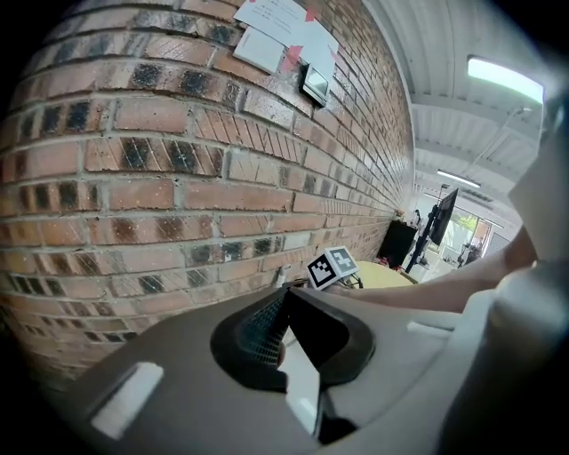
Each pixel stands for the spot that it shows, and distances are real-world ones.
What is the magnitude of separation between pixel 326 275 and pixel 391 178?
1.257 meters

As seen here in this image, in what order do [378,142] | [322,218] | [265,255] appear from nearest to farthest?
[265,255]
[322,218]
[378,142]

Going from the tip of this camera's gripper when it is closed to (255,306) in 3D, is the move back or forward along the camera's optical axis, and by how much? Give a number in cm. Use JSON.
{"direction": "back", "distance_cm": 3.4}

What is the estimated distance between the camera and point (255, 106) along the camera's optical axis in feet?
0.642

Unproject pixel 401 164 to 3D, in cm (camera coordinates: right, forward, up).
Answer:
(133.9, 118.3, 70.8)

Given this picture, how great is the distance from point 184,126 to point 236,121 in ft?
0.288

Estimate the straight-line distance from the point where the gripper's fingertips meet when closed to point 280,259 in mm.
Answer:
301

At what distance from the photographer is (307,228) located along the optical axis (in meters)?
0.429

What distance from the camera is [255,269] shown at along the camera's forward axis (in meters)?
0.355

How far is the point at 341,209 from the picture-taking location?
0.534 m

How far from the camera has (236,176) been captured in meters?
0.234

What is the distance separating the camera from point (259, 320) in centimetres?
7.0

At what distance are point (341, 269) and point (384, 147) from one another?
0.876 metres

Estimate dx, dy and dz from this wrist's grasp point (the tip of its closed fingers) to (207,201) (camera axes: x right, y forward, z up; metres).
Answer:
(-0.147, 0.108, 0.098)

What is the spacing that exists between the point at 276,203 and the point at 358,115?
0.489 m

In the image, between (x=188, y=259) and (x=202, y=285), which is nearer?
(x=188, y=259)

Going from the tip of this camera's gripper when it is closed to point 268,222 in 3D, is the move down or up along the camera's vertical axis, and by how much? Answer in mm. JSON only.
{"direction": "up", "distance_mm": 62}

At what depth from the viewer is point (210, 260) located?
0.858ft

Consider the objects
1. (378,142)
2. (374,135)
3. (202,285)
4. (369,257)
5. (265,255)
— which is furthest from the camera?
(369,257)

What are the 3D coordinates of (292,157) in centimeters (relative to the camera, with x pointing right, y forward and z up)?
(1.8, 29.3, 16.0)

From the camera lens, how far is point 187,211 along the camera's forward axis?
201mm

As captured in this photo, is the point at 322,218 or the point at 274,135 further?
the point at 322,218

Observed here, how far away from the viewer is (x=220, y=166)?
20.8 centimetres

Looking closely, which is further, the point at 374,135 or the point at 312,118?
the point at 374,135

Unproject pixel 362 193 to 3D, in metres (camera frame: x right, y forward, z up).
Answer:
(0.395, 0.624, 0.168)

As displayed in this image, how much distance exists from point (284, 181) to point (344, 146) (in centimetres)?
27.9

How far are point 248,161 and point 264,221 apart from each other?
14.0cm
